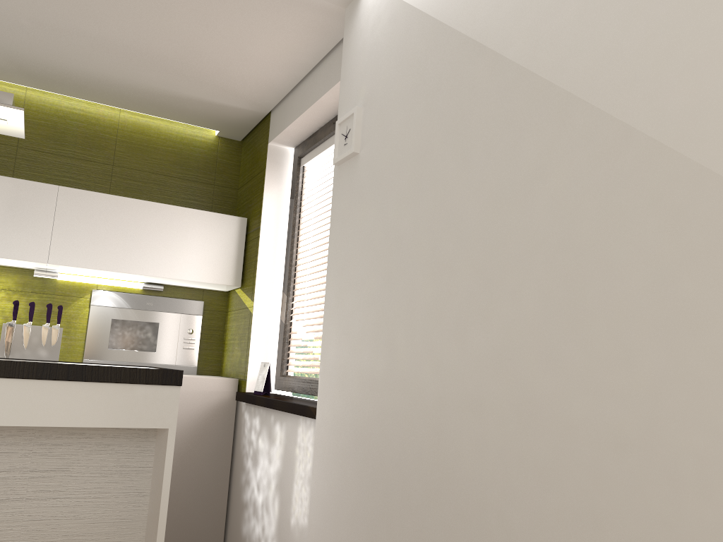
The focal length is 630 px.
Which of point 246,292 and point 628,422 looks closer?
point 628,422

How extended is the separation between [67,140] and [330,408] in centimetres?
256

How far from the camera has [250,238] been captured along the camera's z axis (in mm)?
3814

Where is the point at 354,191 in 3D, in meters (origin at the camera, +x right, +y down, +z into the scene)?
(-0.02, -0.29, 2.32)

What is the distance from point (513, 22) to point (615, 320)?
0.84 metres

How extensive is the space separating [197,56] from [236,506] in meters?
2.37

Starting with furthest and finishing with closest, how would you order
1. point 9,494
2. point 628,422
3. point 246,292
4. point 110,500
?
point 246,292 → point 110,500 → point 9,494 → point 628,422

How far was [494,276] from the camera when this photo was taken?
5.04ft

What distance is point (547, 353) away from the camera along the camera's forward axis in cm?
134

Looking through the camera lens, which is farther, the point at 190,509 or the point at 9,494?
the point at 190,509

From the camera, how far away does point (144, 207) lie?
3589 millimetres

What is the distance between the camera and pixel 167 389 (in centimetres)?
212

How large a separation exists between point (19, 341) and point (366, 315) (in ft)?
7.45

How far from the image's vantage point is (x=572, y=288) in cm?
131

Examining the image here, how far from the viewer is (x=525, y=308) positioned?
1424 mm

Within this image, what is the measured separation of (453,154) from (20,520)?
1.81 m

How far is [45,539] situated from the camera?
2076mm

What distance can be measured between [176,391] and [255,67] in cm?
180

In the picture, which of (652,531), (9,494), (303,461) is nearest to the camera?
(652,531)

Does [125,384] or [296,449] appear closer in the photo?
[125,384]

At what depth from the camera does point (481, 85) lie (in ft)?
5.55

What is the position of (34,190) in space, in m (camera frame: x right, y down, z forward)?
(-1.74, -0.43, 3.34)

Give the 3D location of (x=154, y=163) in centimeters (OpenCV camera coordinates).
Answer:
(-131, -68, 398)
